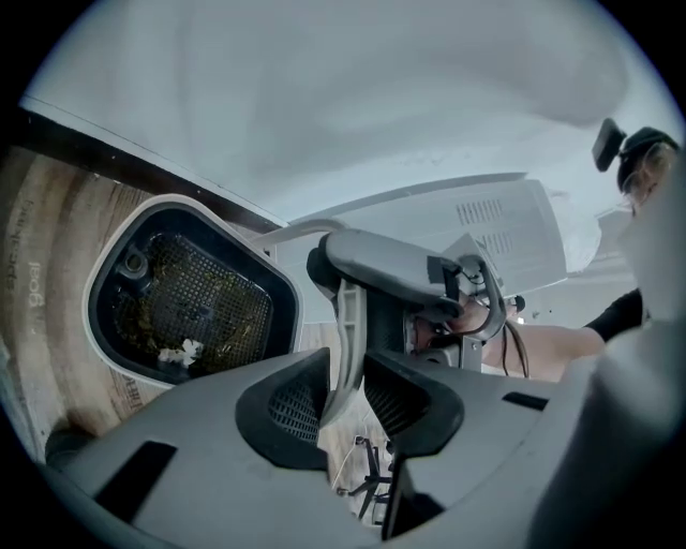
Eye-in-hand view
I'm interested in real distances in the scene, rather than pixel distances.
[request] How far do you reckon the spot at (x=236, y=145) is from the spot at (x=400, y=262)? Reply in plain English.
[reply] Roughly 0.271 meters in a straight line.
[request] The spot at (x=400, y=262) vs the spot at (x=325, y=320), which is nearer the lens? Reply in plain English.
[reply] Pretty sure it's the spot at (x=400, y=262).
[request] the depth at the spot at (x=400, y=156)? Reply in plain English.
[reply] Its depth is about 0.247 meters.
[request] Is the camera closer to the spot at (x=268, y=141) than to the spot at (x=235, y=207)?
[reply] Yes
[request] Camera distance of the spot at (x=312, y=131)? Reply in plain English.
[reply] Depth: 0.182 meters.
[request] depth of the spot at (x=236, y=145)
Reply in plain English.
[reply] About 0.170 meters from the camera.
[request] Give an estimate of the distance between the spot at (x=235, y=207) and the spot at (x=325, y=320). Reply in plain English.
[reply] Straight line: 0.329 meters.
